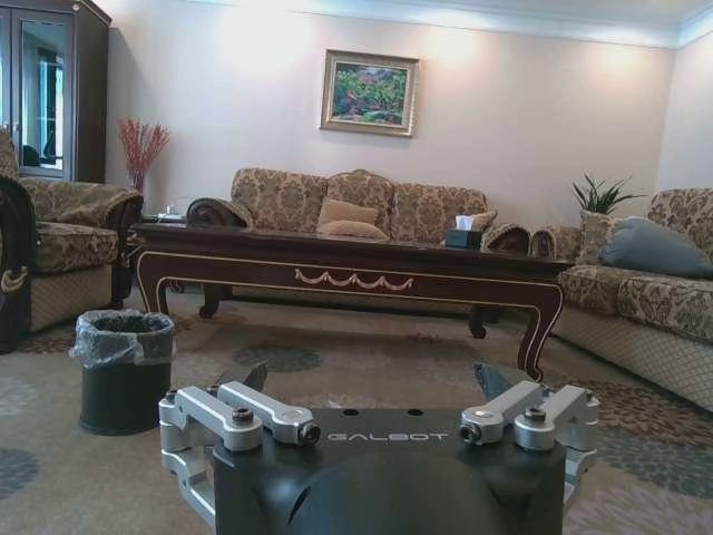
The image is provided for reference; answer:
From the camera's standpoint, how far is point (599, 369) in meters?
2.04

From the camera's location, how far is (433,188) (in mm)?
3563

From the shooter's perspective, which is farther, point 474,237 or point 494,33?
point 494,33

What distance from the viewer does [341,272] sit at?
171.2 centimetres

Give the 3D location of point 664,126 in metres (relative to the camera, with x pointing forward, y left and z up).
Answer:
(3.810, -2.769, 1.274)

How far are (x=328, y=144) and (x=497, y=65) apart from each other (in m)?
1.61

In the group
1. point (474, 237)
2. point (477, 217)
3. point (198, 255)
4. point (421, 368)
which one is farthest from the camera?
point (477, 217)

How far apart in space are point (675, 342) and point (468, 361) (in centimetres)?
80.6

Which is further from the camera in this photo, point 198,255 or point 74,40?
point 74,40

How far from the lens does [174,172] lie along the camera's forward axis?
3.77m

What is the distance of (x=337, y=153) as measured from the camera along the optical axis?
3.79 metres

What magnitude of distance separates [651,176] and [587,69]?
3.632 ft

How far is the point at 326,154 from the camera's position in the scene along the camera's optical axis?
12.429ft

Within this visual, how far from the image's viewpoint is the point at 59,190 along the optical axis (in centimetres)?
230.5

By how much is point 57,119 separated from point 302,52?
6.637ft

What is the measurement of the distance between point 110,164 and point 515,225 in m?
3.34

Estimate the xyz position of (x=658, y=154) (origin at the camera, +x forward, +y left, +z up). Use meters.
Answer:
(3.842, -2.742, 1.037)

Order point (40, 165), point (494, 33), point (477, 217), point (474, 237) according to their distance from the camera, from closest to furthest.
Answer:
point (474, 237), point (477, 217), point (40, 165), point (494, 33)

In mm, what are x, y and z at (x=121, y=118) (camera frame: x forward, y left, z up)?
(3716, 1967, 1306)

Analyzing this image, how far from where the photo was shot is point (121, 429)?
3.637 ft

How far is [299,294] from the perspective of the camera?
2.89 metres

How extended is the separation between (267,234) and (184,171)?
99.89 inches

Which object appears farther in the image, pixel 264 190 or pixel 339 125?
pixel 339 125
